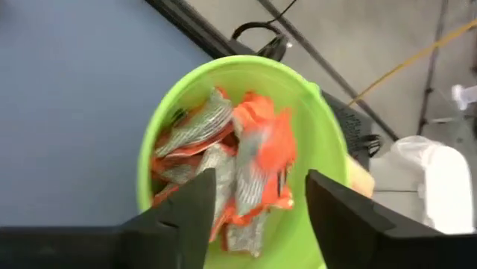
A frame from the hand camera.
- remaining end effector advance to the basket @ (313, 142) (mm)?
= 83
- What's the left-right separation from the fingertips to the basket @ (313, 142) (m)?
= 0.048 right
